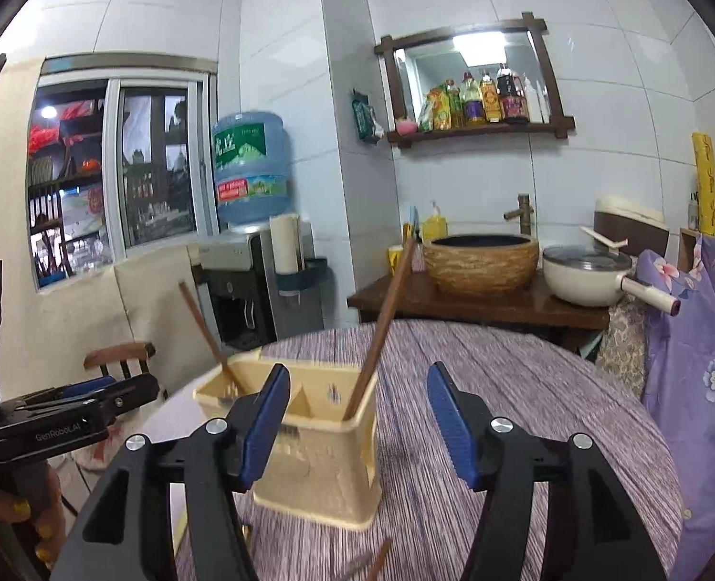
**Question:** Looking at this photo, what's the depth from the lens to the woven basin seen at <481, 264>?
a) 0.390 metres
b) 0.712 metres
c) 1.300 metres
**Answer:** b

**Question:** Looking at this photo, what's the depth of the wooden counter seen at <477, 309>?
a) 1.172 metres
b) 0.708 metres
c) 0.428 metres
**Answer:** b

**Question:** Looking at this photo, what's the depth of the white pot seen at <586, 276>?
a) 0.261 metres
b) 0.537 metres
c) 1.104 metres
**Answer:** b

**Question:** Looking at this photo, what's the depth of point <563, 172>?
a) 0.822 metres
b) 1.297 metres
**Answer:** a

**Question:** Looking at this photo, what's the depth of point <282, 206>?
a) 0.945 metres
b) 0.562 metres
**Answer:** a

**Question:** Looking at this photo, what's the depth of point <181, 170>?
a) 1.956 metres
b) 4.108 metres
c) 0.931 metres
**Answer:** c

